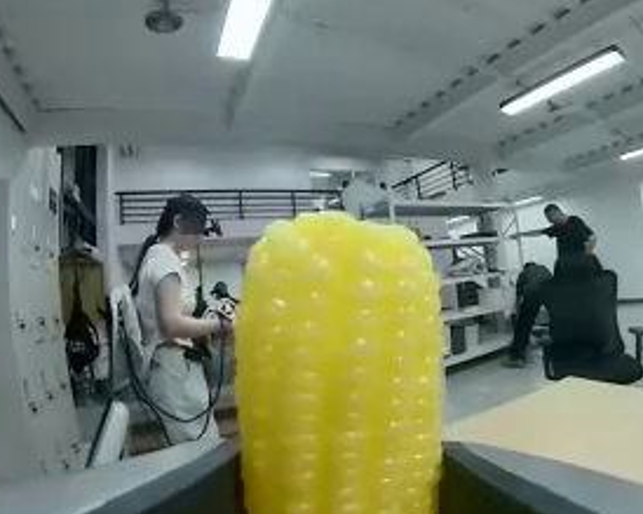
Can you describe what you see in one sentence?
A yellow corn cob stands upright right in front of me, with a workshop-like room behind it containing people, shelves, lockers and an office chair.
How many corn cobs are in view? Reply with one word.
One
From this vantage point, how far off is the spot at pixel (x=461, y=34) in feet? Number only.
7.4
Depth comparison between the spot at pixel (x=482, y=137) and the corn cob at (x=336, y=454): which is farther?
spot at pixel (x=482, y=137)
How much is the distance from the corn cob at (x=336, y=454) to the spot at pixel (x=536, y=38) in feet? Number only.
10.3
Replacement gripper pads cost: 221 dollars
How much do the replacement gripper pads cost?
The replacement gripper pads cost 221 dollars.
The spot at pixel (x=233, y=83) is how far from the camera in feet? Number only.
8.9
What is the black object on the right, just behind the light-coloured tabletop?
It is a black office chair.
